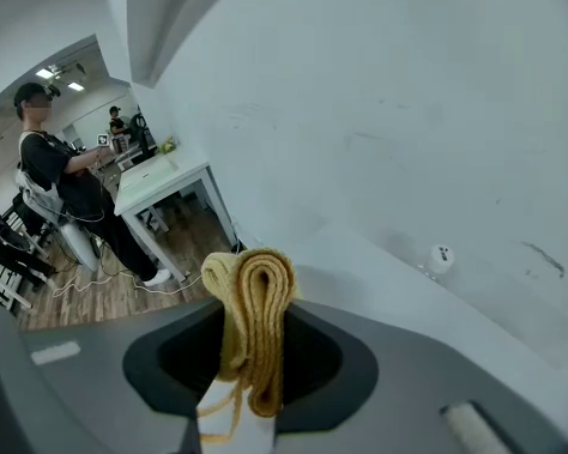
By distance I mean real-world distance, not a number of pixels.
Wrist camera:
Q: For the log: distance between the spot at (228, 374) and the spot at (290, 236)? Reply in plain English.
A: The vector from the spot at (228, 374) to the spot at (290, 236) has a length of 549 mm.
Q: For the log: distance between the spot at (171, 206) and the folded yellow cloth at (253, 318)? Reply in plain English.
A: The direct distance between the spot at (171, 206) and the folded yellow cloth at (253, 318) works out to 2431 mm.
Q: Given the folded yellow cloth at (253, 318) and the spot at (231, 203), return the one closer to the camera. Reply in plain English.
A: Weighing the folded yellow cloth at (253, 318) against the spot at (231, 203) for camera distance, the nearer is the folded yellow cloth at (253, 318).
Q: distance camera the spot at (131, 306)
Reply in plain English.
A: The image puts the spot at (131, 306) at a depth of 1156 mm.
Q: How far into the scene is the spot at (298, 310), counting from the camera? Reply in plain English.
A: In camera coordinates, the spot at (298, 310) has a depth of 87 mm.
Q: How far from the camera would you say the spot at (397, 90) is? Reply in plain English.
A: The distance from the camera to the spot at (397, 90) is 166 mm.
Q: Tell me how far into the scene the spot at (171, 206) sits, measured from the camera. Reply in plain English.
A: Relative to the camera, the spot at (171, 206) sits at a depth of 2037 mm.
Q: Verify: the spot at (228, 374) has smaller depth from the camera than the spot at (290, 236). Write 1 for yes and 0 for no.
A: 1
